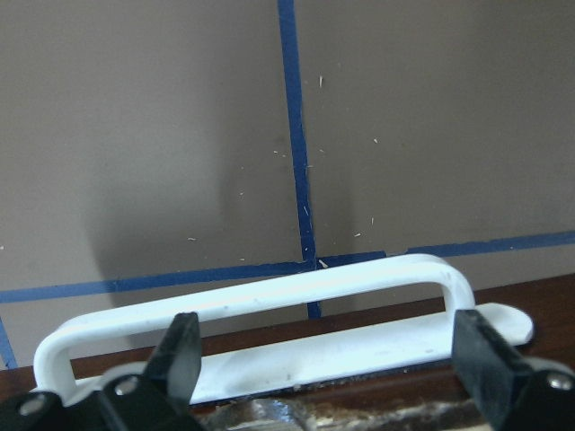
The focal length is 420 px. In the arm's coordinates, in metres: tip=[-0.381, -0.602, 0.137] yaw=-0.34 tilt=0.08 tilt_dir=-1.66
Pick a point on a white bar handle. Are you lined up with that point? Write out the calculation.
White bar handle: at (386, 273)
Going straight down, the gripper lands at: (311, 213)
Error right in the picture ~ 0.024 m
Error up in the picture ~ 0.014 m (as if seen from straight overhead; perspective puts the point's pixel below the landing spot)
Picture right, in the arm's axes = (cos(yaw), sin(yaw)) = (cos(-0.34), sin(-0.34)) = (0.943, -0.333)
Picture up, in the arm's axes = (-sin(yaw), cos(yaw)) = (0.333, 0.943)
Move = error right * picture right + error up * picture up = 0.024 * (0.943, -0.333) + 0.014 * (0.333, 0.943) = (0.027, 0.005) m
New position = tip + move = (-0.381, -0.602) + (0.027, 0.005) = (-0.354, -0.597) m
Distance to move = sqrt(0.027**2 + 0.005**2) = 0.027 m
Lined up (within 0.02 m)? 0.027 >= 0.02, so no
